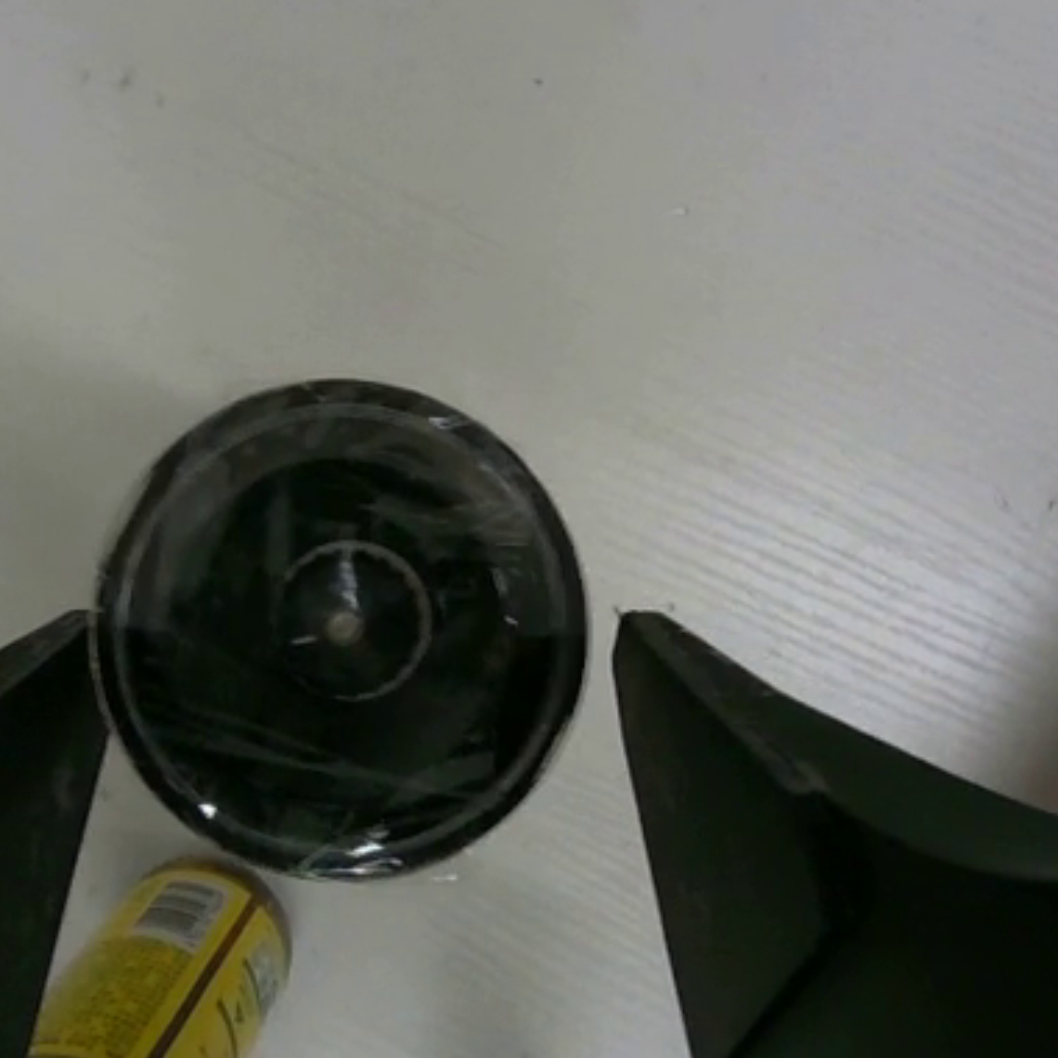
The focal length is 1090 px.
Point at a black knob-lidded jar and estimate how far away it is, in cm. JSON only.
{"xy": [341, 619], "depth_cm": 13.3}
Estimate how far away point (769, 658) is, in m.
0.261
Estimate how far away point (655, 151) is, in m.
0.264
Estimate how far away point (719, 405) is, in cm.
26.2
